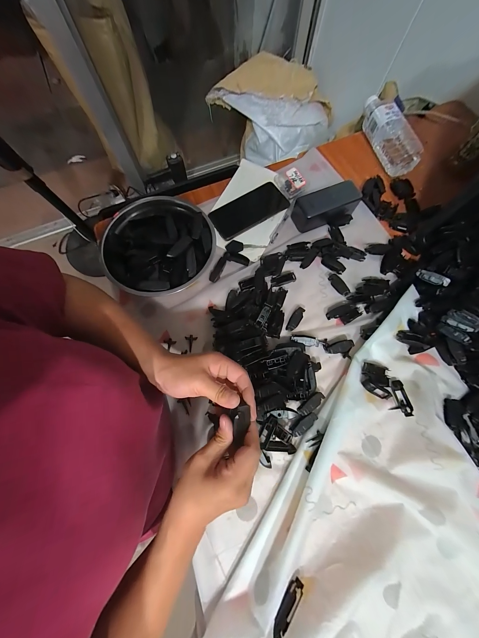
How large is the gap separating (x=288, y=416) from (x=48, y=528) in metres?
0.278

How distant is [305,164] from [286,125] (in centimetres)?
55.2

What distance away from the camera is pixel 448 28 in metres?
0.545

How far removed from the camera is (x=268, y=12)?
780 mm

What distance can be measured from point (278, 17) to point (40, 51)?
164.2 cm

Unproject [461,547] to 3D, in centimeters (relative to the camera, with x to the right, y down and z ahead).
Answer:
(31.3, 32.3, 30.3)

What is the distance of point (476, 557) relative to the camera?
299 mm

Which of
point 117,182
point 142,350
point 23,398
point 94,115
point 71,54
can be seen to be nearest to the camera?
point 23,398

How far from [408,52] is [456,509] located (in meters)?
1.073

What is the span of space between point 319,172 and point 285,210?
12.0cm

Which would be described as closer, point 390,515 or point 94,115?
point 390,515

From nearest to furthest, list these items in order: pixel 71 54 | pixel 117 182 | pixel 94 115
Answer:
pixel 71 54, pixel 94 115, pixel 117 182

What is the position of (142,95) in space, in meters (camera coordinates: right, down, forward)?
(-0.366, -0.838, 0.807)

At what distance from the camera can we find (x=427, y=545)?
31.1cm

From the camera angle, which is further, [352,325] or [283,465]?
[352,325]

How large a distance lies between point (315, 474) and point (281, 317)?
0.244m

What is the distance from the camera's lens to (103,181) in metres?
1.260

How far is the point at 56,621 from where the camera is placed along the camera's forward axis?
13.2 centimetres

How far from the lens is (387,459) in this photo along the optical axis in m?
0.342

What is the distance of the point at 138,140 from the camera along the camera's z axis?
3.365 ft

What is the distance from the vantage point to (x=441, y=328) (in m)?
0.373

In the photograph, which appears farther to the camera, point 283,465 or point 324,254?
point 324,254

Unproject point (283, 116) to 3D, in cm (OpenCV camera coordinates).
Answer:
(17.0, -78.7, 83.6)
